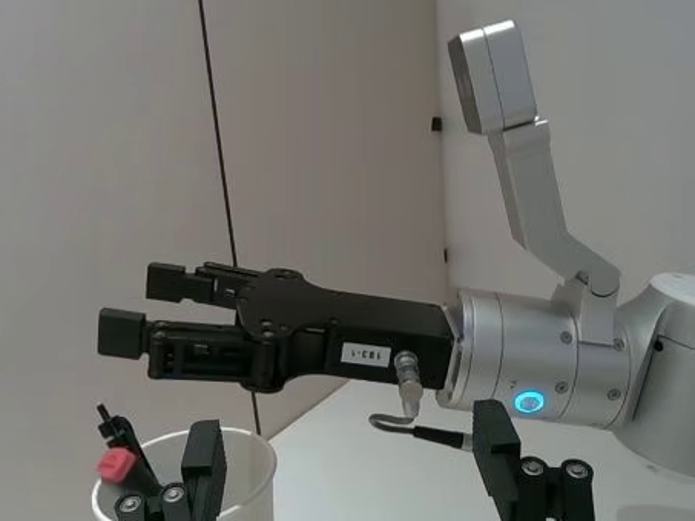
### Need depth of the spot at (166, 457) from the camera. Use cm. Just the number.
33.1

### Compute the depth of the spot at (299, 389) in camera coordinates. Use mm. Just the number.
580

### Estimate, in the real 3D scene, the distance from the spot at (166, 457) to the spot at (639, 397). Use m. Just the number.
0.241

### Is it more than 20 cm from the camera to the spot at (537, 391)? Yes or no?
yes

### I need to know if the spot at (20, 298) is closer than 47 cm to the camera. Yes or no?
yes

